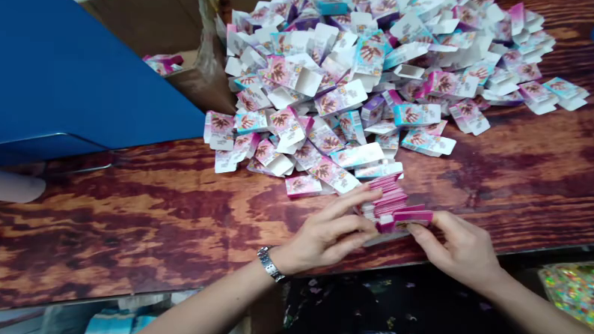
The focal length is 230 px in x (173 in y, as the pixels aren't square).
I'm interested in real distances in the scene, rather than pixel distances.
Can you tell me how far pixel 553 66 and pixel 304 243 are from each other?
66.0 centimetres

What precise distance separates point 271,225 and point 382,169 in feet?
0.73

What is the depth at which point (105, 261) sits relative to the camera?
0.44 meters

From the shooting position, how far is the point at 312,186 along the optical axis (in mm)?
391

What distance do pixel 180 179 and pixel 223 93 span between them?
0.22 m

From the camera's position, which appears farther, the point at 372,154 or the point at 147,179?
the point at 147,179

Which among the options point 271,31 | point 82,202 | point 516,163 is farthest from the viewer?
point 82,202

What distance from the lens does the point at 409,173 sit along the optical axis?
379 millimetres

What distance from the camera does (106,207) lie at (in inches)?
19.31

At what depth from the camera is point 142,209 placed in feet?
1.54

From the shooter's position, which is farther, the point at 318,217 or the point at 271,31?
the point at 271,31

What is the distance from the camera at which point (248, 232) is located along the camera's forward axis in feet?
1.29

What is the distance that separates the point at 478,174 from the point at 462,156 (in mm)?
48

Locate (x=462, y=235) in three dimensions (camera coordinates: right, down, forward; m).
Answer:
(0.174, 0.095, 0.212)

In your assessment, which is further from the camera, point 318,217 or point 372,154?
point 372,154

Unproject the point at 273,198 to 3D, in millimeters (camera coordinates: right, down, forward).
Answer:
(-39, 76, 415)

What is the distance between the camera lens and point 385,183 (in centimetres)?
27.1

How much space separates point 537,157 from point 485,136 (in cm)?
9.5

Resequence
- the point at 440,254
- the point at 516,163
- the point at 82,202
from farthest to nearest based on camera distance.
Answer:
the point at 82,202 → the point at 516,163 → the point at 440,254

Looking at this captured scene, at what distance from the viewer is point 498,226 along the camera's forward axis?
304mm

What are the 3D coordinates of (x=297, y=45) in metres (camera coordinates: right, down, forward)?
(0.006, -0.244, 0.391)

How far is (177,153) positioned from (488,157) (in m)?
0.58

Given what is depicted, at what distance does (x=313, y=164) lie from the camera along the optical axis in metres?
0.40
